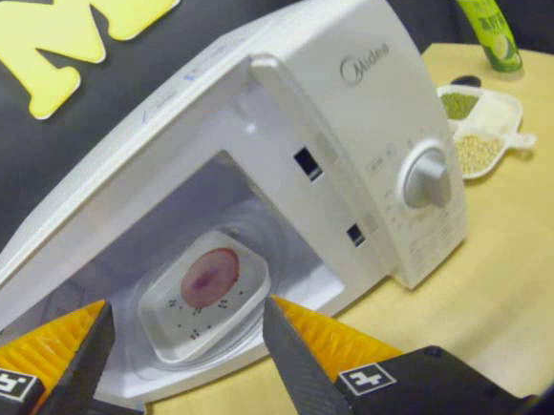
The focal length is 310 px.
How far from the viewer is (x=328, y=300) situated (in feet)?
0.88

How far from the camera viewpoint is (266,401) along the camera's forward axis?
0.25 metres

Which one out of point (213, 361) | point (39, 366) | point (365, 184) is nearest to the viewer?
point (39, 366)

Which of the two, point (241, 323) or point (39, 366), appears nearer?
point (39, 366)

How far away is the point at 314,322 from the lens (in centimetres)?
12.4

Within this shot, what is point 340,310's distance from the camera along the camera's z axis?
11.59 inches

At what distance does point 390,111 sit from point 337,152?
0.132 feet

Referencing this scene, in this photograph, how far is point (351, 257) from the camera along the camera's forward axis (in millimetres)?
244

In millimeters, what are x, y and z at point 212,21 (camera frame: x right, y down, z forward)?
(-88, -383, 452)

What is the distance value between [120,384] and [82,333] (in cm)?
26.3

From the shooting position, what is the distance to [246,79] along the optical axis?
0.14 meters

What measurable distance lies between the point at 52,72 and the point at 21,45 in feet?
0.32

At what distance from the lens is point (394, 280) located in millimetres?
286

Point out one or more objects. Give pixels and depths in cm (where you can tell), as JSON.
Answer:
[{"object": "plate", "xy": [205, 294], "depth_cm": 33.2}, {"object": "green-labelled bottle", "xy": [482, 17]}, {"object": "white divided dish", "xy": [478, 127]}]

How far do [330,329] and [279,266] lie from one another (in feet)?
0.73

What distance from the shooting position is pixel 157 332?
0.31 meters

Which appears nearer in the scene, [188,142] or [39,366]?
[39,366]

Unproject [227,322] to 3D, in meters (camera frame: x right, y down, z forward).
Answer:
(-0.042, 0.134, 0.289)
